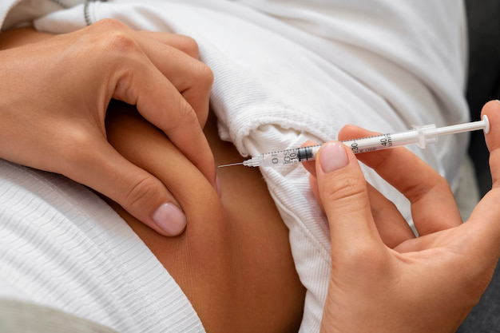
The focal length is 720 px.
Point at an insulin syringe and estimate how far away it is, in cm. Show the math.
Pixel: (367, 144)
Endpoints: (219, 165), (487, 124)
Span in the image = √((487 − 219)² + (165 − 124)²) = 271 px
Real span ≈ 10.5 cm
Distance = focal length × real span ÷ span in the image = 720 × 10.5 ÷ 271 = 27.9 cm
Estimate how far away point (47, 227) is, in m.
0.24
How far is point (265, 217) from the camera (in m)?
0.29
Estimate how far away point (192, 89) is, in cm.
27.9
